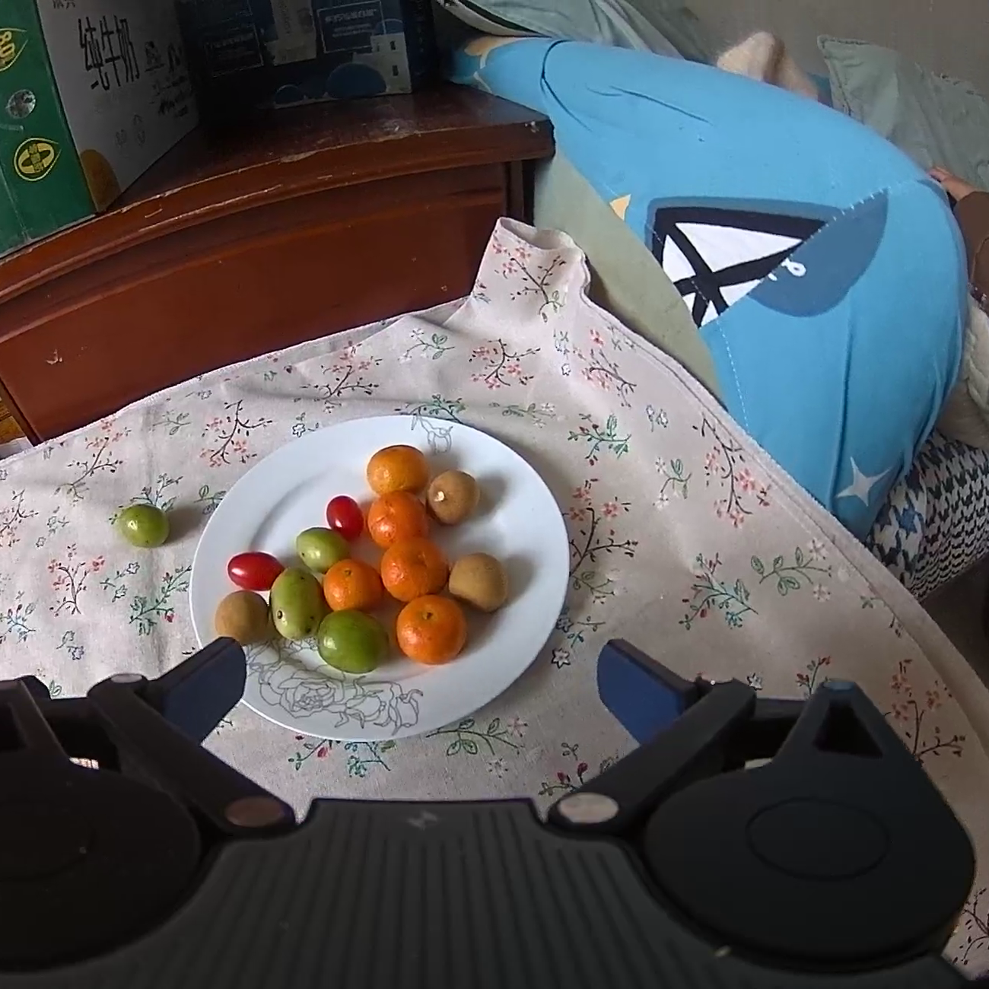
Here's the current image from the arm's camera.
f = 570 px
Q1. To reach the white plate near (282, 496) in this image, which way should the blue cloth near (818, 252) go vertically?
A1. Down

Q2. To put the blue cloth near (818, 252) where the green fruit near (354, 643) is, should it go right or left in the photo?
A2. Left

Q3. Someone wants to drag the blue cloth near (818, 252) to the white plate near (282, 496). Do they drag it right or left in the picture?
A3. Left

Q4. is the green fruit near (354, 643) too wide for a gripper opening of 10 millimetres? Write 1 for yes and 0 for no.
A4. 1

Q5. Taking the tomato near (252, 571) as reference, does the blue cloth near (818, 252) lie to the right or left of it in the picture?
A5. Right

